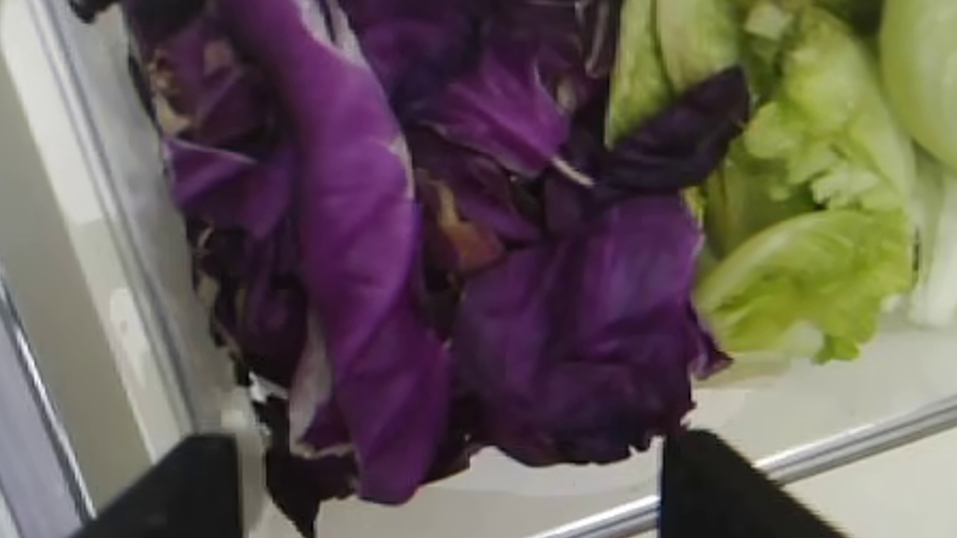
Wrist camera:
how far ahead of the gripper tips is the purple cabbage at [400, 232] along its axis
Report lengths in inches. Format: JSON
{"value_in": 2.5}
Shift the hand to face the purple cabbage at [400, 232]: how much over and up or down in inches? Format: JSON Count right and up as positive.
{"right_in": -0.3, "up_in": 0.4}
